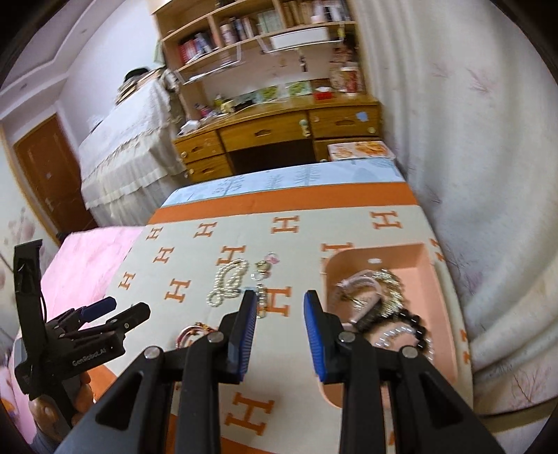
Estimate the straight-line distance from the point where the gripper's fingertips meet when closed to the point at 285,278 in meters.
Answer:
0.166

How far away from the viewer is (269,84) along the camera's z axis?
1217mm

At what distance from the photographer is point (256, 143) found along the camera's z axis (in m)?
1.049

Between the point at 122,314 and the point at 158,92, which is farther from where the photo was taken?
the point at 158,92

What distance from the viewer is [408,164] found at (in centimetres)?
66.7

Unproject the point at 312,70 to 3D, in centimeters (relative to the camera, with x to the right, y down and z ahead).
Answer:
(21.9, -114.0, 108.0)

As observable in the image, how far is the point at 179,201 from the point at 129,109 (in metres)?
1.292

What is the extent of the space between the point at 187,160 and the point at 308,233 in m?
1.165

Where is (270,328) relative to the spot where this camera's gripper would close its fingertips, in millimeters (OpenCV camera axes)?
(-12, 71, 117)

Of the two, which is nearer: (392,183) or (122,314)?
(122,314)

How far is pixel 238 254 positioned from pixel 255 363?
184 millimetres

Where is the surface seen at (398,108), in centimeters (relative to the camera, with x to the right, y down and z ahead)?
(46.4, -51.7, 62.6)

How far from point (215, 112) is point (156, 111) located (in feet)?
1.395

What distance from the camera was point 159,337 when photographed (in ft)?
0.867

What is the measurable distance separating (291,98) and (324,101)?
15.53 inches

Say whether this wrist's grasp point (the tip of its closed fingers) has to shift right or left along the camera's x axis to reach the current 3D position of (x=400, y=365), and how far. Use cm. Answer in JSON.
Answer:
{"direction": "right", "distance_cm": 4.3}

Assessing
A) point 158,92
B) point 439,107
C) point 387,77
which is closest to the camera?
point 439,107

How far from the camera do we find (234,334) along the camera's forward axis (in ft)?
0.259

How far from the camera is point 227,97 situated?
1318 millimetres

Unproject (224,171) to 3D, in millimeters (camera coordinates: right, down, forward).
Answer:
(-339, -415, 1218)

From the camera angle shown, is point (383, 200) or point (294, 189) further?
point (294, 189)

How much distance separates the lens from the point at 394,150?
0.780 meters

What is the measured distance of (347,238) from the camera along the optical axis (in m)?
0.318

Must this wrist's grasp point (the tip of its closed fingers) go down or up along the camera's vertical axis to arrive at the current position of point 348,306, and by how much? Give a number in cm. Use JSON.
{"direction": "down", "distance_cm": 4.2}

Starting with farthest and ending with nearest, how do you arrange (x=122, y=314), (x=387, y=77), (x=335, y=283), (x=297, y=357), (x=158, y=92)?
(x=158, y=92) → (x=387, y=77) → (x=335, y=283) → (x=297, y=357) → (x=122, y=314)

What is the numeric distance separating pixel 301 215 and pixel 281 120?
77.4cm

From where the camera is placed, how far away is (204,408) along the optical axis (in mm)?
42
